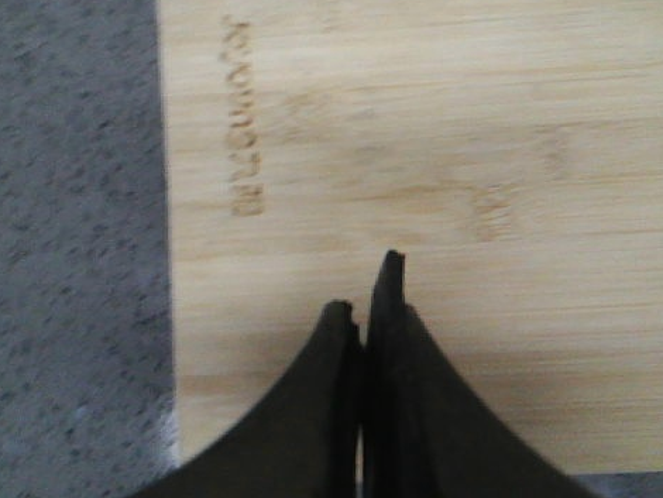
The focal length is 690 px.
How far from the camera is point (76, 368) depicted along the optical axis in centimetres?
24.6

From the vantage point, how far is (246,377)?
22.3 centimetres

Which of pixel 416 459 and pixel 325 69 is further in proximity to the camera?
pixel 325 69

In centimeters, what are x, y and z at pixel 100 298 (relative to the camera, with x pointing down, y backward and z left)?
(1.7, -24.8, 7.9)

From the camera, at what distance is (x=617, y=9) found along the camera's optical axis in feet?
0.73

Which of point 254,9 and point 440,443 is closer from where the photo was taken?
point 440,443

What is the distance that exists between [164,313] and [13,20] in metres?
0.12

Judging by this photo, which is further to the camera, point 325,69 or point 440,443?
point 325,69

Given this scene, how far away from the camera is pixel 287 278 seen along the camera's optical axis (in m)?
0.23

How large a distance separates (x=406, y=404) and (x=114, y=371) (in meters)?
0.18

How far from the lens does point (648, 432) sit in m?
0.21

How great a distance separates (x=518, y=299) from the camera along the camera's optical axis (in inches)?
8.57

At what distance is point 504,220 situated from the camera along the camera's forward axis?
0.22m

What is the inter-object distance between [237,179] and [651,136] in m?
0.14

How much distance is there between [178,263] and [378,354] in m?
0.13

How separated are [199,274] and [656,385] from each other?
0.15 meters

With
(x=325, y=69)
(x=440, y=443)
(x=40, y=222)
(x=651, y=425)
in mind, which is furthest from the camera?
(x=40, y=222)

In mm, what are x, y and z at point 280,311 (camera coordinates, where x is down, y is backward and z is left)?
(20, -224, 16)

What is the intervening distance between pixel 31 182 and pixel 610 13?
210 mm

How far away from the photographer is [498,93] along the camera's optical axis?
0.22 meters

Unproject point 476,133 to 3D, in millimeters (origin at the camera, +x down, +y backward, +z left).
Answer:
(-38, -224, -48)

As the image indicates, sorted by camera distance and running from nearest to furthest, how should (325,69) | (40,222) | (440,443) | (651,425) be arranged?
(440,443) → (651,425) → (325,69) → (40,222)

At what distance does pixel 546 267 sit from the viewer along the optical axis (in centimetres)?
21.8
